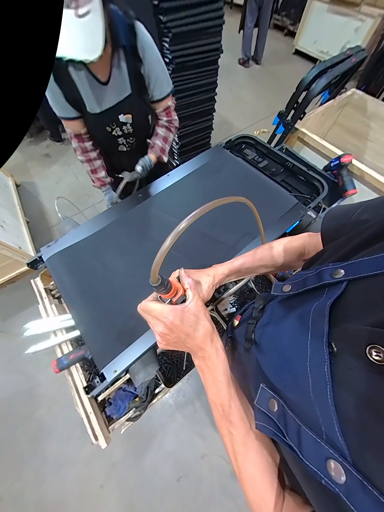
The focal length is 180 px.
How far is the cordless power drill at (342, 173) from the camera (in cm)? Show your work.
Edge pixels: (333, 158), (356, 193)
Physical span ≈ 20.6 cm
Span in pixels = √((356 − 333)² + (193 − 158)²) = 42 px
Distance = focal length × physical span ÷ span in pixels = 180 × 20.6 ÷ 42 = 88.3 cm
